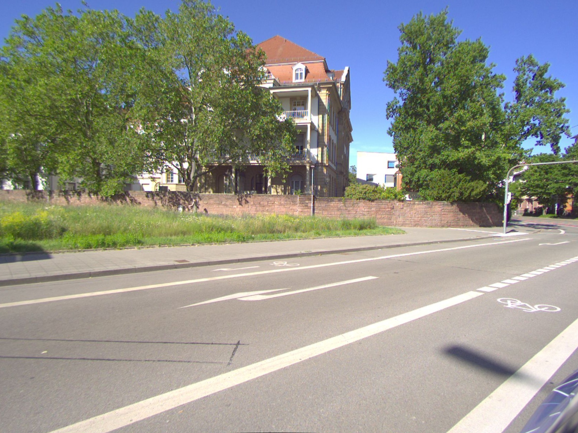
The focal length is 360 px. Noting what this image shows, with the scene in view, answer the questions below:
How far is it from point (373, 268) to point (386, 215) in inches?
858

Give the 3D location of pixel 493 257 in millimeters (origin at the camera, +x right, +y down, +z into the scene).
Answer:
(6960, 1354, 12504)

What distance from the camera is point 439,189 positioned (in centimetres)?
3190

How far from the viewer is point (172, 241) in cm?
1241

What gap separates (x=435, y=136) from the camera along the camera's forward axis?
3378 centimetres

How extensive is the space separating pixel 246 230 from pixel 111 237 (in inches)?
256

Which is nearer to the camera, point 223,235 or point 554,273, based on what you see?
point 554,273

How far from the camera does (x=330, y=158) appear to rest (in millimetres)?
44564

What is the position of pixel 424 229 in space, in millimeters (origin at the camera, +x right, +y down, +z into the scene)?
(9730, 907, 26241)

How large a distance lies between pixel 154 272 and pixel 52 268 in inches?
85.7

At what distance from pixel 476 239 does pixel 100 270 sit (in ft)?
67.5

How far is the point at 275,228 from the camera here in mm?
17785

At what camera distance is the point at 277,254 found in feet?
38.0

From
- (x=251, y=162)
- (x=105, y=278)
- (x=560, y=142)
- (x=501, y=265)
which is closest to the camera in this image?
(x=105, y=278)

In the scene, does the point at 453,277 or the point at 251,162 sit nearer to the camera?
the point at 453,277

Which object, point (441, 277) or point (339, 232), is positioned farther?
point (339, 232)

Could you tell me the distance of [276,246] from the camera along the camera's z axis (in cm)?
1335

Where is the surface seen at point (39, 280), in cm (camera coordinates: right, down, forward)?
(-513, 127, 721)

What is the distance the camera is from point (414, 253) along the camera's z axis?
13.6m

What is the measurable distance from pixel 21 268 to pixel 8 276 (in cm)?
90

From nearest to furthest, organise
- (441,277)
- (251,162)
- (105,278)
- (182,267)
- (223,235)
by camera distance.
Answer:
(105,278) < (441,277) < (182,267) < (223,235) < (251,162)

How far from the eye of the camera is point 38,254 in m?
9.38

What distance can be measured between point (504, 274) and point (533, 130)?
1149 inches
